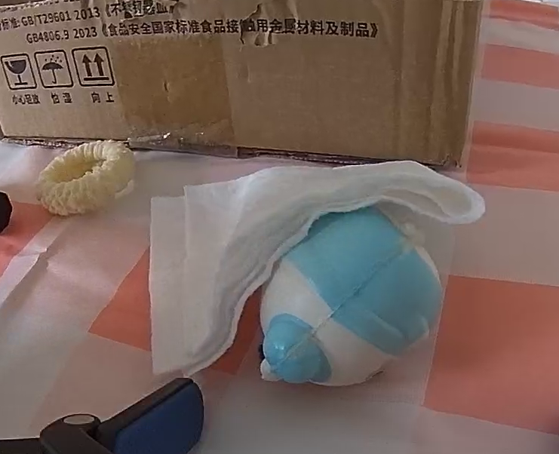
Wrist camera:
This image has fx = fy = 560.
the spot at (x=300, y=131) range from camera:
0.236 m
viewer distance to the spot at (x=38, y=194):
0.233 m
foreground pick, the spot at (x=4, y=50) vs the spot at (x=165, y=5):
The spot at (x=165, y=5)
